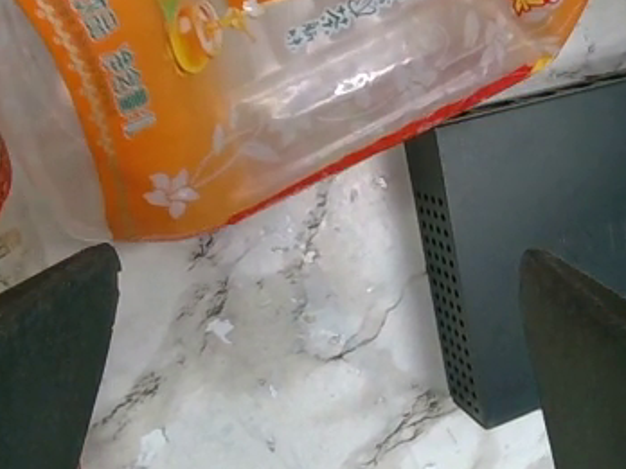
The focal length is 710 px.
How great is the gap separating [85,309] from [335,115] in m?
0.064

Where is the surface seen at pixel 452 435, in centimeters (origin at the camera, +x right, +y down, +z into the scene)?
(5.0, 7.1, 25.4)

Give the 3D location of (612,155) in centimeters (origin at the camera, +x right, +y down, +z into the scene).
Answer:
(9.7, -2.5, 22.1)

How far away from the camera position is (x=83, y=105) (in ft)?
0.434

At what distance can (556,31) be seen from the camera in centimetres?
17.0

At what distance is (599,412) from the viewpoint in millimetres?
104

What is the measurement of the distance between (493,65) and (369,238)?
0.080 meters

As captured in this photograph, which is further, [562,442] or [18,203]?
[18,203]

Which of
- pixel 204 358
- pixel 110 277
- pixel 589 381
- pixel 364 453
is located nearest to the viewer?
pixel 589 381

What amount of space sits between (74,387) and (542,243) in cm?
14.7

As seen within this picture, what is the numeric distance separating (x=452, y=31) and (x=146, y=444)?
15.3cm

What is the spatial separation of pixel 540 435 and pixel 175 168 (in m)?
0.190

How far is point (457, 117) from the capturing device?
0.676ft

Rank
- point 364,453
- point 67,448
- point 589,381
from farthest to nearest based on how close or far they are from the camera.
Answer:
point 364,453
point 67,448
point 589,381

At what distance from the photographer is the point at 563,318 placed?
0.119m

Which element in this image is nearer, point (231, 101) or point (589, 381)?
point (589, 381)

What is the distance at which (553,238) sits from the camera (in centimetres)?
22.0

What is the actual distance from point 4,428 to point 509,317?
0.517 ft

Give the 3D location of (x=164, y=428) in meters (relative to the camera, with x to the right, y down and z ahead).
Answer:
(-0.045, 0.059, 0.223)

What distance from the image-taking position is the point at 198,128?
13.8 cm

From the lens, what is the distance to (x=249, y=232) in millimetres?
218

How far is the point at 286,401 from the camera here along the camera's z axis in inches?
9.19
